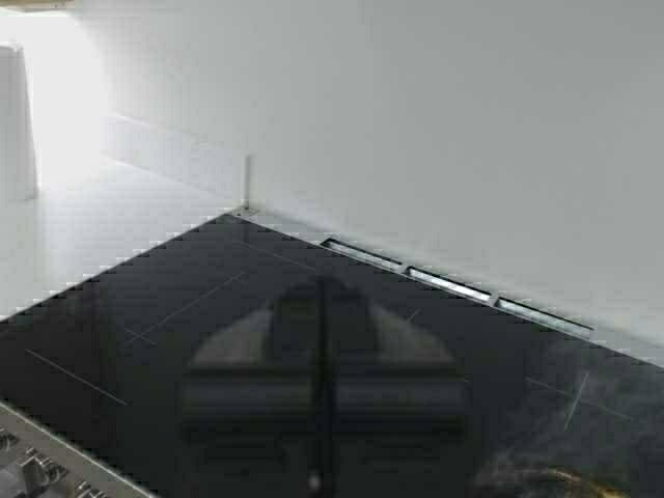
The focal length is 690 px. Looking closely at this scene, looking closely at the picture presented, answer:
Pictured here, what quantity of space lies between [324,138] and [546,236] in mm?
367

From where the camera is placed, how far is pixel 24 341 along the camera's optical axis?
2.628 ft

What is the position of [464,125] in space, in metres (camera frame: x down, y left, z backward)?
(-0.206, -0.181, -0.956)

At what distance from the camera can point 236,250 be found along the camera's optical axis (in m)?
1.046

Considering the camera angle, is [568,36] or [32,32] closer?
[568,36]

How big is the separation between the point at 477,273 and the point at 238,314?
1.214 feet

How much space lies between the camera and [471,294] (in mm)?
1012

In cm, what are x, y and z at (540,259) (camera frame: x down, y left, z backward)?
(-1.9, -29.1, -97.5)

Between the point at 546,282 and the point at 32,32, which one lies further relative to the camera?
the point at 32,32

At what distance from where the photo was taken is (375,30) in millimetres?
968

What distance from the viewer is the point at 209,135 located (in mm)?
1182

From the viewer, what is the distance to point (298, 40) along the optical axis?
1.033m

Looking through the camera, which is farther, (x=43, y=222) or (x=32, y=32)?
(x=32, y=32)

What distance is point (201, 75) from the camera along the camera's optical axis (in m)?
1.142

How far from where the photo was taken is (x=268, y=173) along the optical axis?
1151 millimetres

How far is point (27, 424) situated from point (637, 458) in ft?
2.079

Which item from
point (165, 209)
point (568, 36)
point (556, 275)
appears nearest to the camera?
point (568, 36)

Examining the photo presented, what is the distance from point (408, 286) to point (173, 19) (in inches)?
23.04

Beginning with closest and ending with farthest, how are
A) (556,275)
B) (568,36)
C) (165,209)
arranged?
(568,36), (556,275), (165,209)

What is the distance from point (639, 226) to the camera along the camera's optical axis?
89.4 centimetres

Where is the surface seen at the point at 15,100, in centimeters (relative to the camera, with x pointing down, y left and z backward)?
(-26.8, 49.3, -106.4)

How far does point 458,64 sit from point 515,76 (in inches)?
3.11

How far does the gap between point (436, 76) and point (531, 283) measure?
1.065ft
